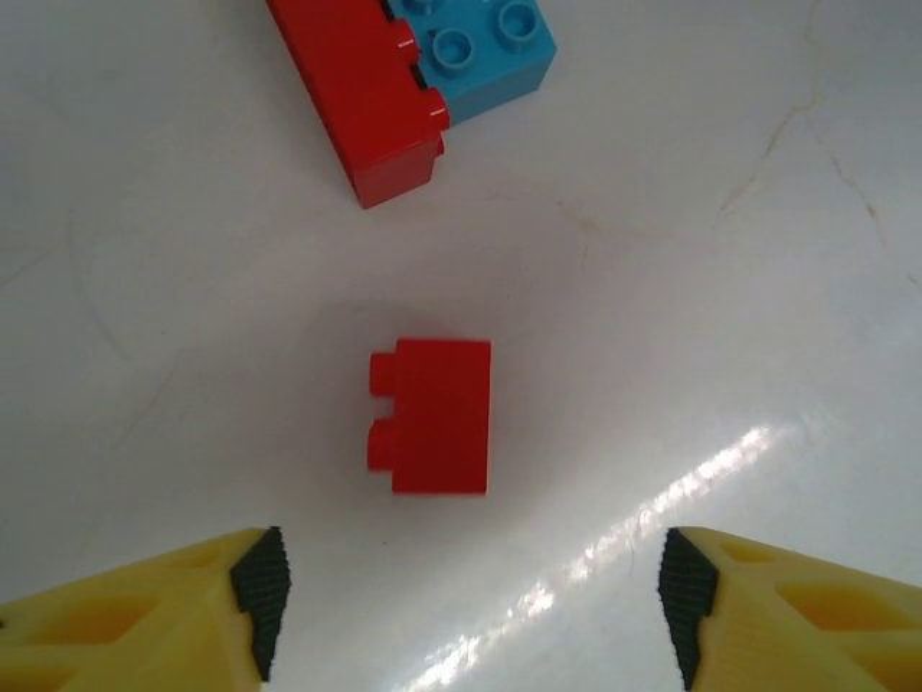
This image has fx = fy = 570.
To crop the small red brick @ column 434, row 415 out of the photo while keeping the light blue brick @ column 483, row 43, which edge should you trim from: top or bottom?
Bottom.
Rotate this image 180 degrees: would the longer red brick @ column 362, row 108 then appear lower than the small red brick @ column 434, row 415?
Yes.
